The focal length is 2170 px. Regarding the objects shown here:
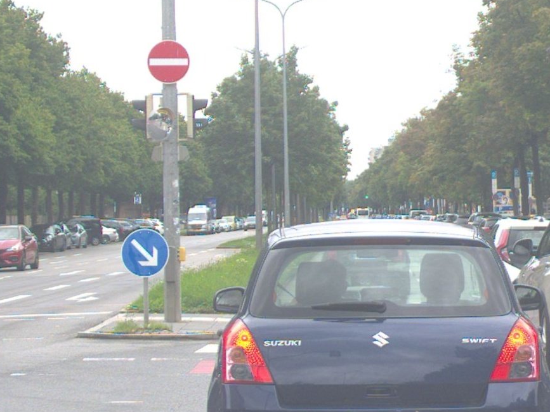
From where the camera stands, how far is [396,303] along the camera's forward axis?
33.0 feet

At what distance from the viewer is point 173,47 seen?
29709 mm

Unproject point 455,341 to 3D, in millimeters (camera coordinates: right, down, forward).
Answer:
(810, 606, 9733)

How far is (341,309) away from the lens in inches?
401

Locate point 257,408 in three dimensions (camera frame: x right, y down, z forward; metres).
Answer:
(-0.08, 0.90, 9.76)

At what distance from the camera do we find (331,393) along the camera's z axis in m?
9.70

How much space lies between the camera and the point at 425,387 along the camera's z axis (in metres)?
9.67

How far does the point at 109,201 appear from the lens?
27036 millimetres

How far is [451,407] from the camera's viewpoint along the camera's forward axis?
9675 mm

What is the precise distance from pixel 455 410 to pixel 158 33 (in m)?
20.5

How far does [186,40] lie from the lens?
29704mm

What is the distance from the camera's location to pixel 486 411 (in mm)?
9675

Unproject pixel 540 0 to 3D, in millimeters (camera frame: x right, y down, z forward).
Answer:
(7821, -6029, 63969)
